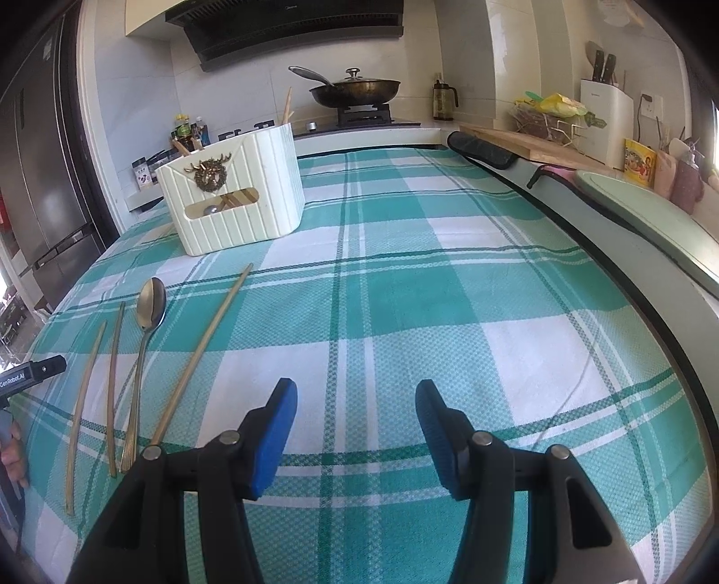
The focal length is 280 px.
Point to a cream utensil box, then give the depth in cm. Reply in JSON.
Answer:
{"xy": [237, 197], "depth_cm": 26.6}

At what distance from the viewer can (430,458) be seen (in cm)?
11.5

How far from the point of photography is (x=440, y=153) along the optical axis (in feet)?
1.902

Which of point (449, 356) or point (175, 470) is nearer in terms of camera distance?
point (175, 470)

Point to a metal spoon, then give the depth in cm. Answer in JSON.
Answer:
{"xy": [148, 324], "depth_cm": 20.7}

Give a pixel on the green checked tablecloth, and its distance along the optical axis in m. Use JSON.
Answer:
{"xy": [404, 292], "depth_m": 0.207}

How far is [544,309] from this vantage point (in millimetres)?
174

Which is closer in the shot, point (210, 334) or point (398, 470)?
point (398, 470)

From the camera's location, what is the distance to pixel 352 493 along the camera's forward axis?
107 millimetres

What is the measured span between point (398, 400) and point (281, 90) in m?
1.348

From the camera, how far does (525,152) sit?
29.8 centimetres

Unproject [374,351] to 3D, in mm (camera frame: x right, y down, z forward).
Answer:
(12, 25, 169)

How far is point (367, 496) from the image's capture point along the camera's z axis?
0.346ft

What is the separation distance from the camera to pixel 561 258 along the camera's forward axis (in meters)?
0.220

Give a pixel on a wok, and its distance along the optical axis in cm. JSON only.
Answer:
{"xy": [354, 90], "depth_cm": 66.9}

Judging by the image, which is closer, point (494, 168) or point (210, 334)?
point (210, 334)

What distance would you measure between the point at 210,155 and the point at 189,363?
20.8 cm

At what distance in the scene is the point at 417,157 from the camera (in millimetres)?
555

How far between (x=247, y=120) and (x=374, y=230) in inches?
46.88

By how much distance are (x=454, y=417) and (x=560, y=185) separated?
325 millimetres

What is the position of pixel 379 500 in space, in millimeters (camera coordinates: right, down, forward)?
(11, 86, 104)

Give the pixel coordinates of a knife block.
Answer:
[606,117]
